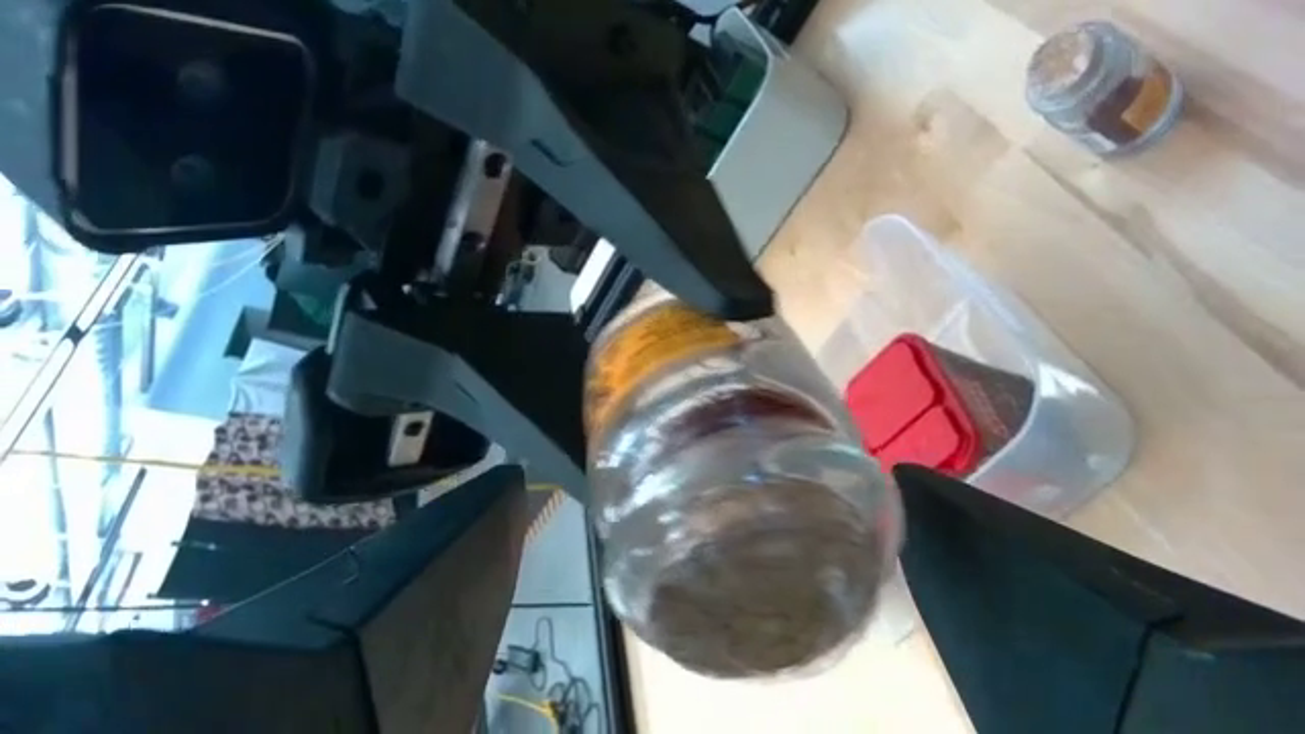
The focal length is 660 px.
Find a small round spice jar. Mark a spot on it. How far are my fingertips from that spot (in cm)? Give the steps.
Where the fingertips would meet: at (719, 489), depth ≈ 11.0 cm
Small round spice jar: at (1104, 90), depth ≈ 27.0 cm
Ahead = object depth − fingertip depth = 27.0 − 11.0 = 16.0 cm
Right of the fingertips ≈ 17.4 cm
Down from the fingertips ≈ -13.6 cm
Straight-line distance = √(ahead² + right² + down²) = √(16.0² + 17.4² + (-13.6)²) = 27.3 cm
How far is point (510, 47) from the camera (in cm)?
11.6
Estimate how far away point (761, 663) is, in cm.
8.1
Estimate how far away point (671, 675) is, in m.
0.526
